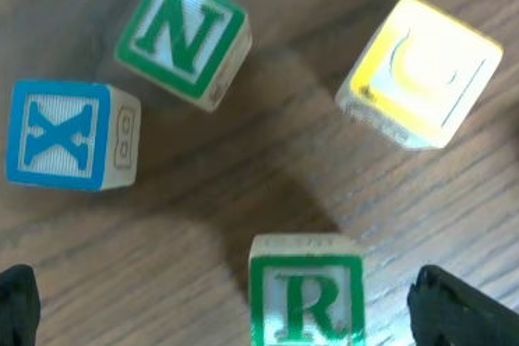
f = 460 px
Prompt: How far would the fingers have to move in a straight line to touch the yellow block, in cm?
Response: 7.6 cm

